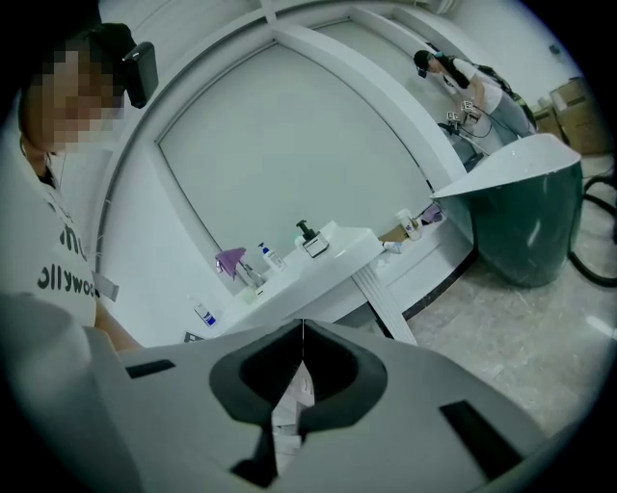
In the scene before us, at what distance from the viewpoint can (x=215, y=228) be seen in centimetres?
98.1

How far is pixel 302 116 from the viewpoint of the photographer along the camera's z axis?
784 mm

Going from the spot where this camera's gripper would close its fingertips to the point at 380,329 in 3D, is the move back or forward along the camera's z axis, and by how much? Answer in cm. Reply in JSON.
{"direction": "forward", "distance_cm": 21.5}

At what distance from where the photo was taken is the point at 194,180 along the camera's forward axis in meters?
0.921

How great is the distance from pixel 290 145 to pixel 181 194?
0.944 meters

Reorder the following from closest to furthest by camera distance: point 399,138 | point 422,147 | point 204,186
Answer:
point 422,147
point 399,138
point 204,186

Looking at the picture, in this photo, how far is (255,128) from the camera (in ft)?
2.688

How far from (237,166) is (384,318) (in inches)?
45.45

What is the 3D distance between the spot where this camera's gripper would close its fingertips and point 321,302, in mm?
221

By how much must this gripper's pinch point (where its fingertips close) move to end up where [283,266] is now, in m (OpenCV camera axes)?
(-0.101, 0.032, 0.603)

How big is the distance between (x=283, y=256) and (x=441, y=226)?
1.010 metres

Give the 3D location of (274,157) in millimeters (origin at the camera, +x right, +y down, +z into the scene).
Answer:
(-208, -605, 855)

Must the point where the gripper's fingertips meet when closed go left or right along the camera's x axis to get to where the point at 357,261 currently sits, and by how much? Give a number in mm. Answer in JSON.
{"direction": "right", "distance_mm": 99}

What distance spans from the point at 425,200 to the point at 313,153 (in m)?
0.844

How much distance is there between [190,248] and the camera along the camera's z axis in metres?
0.832

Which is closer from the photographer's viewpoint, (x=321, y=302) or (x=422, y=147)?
(x=321, y=302)

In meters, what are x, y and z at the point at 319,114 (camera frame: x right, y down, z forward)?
(0.093, -0.916, 0.774)

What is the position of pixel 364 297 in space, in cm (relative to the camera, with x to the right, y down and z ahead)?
(13.4, 10.9, 30.7)

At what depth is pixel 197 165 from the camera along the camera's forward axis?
89.5 centimetres

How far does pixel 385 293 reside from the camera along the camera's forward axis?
30.3 centimetres

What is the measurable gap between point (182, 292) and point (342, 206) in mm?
1343

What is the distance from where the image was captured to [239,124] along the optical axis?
817 mm

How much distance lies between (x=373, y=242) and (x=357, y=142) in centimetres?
90.7

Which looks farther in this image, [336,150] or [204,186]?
[204,186]

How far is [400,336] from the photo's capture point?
32.5 centimetres

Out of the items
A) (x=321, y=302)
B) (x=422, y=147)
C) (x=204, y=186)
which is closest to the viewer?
(x=321, y=302)

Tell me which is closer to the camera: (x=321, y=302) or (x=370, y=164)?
(x=321, y=302)
